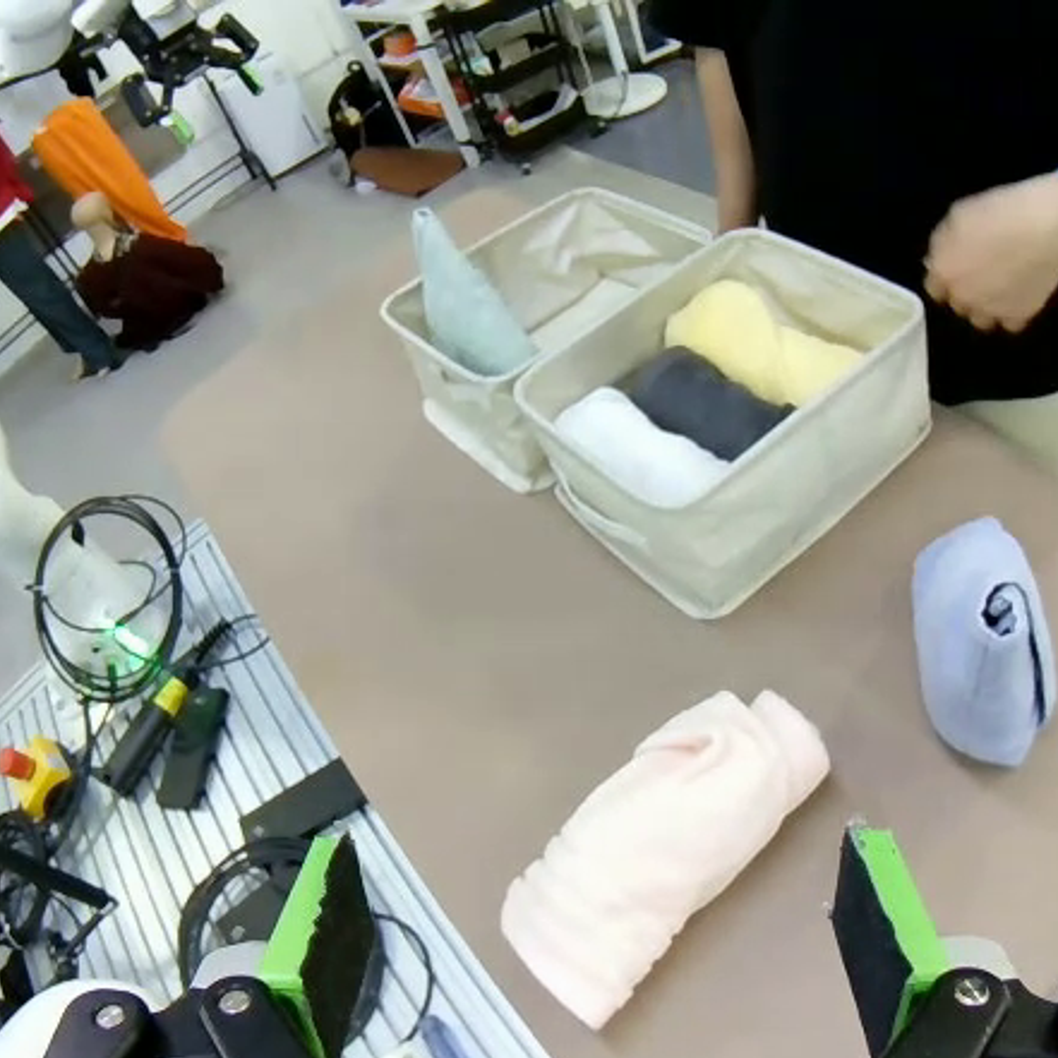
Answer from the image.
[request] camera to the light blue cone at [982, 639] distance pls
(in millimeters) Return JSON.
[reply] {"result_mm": 411}
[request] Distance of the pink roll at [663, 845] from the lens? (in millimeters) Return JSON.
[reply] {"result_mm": 503}
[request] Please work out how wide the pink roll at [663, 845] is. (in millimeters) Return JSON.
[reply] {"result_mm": 102}
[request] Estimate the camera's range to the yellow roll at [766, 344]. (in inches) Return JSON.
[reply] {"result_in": 27.7}
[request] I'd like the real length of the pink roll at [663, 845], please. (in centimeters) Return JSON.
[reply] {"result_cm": 23.6}
